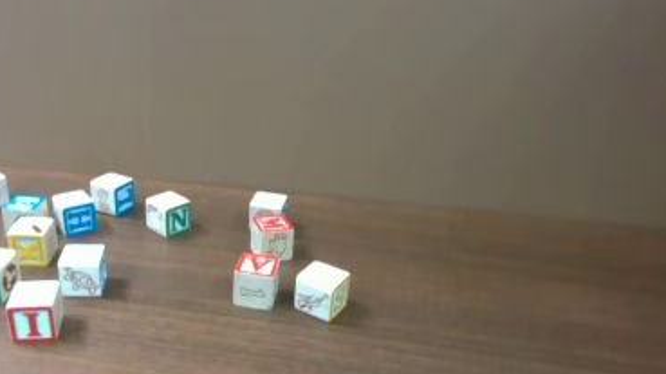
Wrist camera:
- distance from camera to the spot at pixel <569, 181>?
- 61.5 centimetres
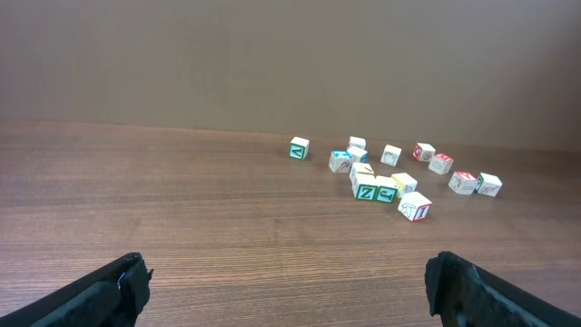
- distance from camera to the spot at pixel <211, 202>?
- 40.2 centimetres
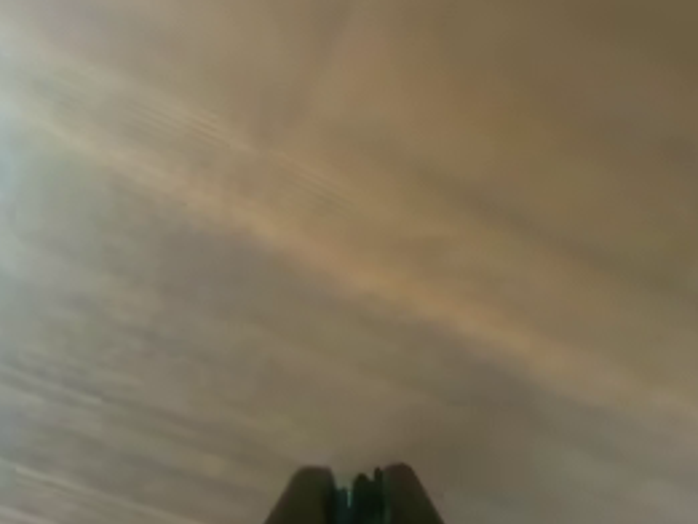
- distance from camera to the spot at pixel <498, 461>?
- 31.3 centimetres
